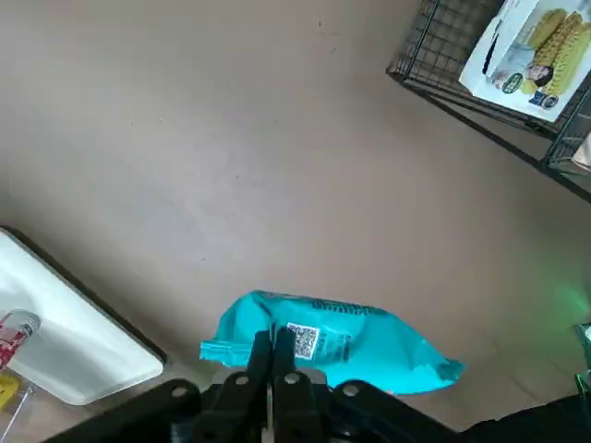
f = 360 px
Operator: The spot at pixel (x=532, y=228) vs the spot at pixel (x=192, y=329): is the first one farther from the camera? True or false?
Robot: False
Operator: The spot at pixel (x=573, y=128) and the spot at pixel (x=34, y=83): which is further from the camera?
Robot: The spot at pixel (x=34, y=83)
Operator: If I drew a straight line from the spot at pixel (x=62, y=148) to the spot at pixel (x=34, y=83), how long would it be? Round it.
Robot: Roughly 8 centimeters
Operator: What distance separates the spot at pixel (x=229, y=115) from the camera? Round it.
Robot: Roughly 42 centimeters
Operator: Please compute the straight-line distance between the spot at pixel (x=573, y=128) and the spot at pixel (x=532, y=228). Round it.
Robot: Roughly 34 centimeters
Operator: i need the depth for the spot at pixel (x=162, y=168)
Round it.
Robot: Roughly 45 centimeters
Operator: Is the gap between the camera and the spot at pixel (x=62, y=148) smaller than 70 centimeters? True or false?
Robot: True
